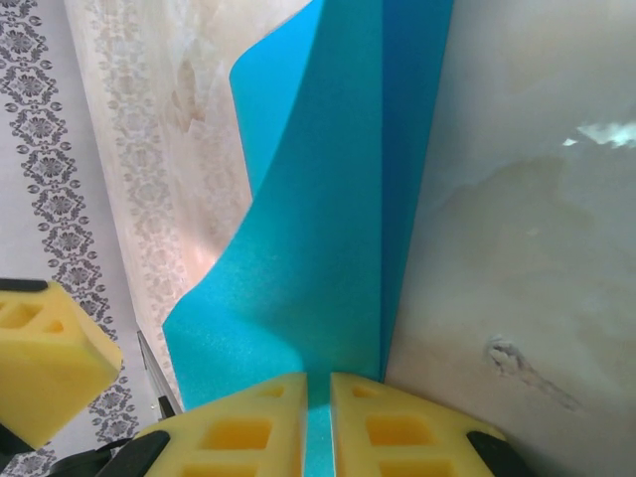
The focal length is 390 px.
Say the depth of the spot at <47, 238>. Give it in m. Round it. 0.61
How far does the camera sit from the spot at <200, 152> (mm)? 166
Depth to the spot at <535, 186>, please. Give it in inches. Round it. 2
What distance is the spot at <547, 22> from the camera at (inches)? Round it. 2
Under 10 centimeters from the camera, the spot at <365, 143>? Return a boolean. True
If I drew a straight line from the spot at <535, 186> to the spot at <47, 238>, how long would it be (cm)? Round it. 72
